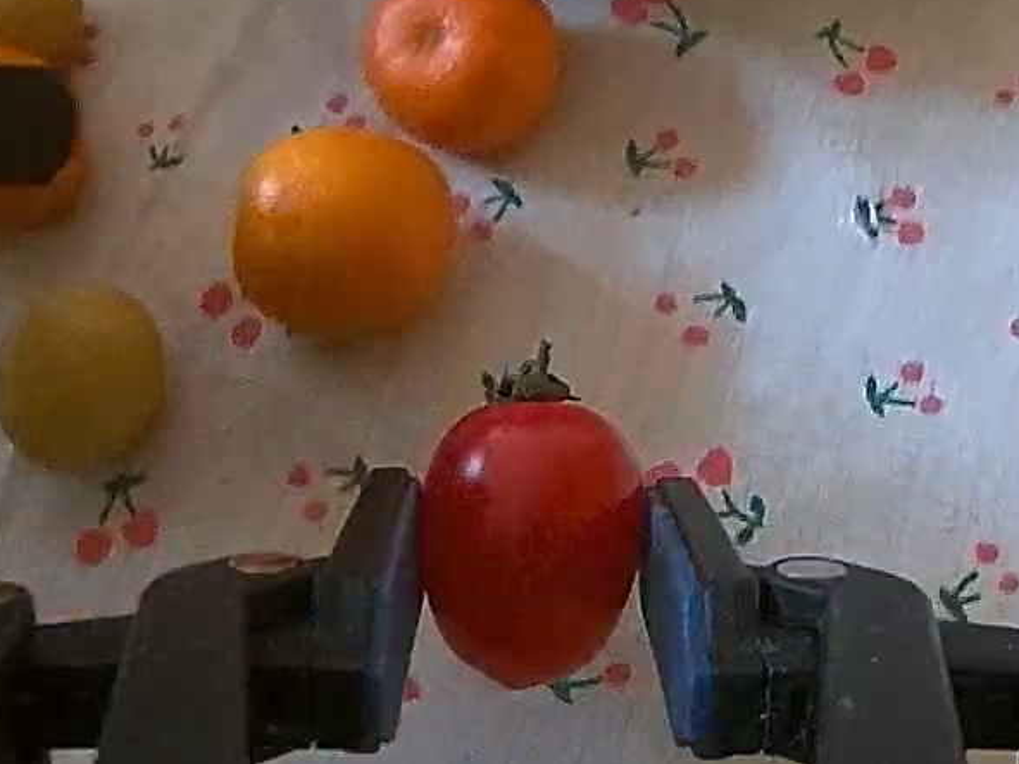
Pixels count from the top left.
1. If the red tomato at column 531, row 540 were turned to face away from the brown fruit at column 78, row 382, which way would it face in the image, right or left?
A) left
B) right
B
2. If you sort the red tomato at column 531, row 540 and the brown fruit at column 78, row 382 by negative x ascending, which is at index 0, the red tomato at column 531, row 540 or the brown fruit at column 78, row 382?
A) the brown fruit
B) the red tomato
B
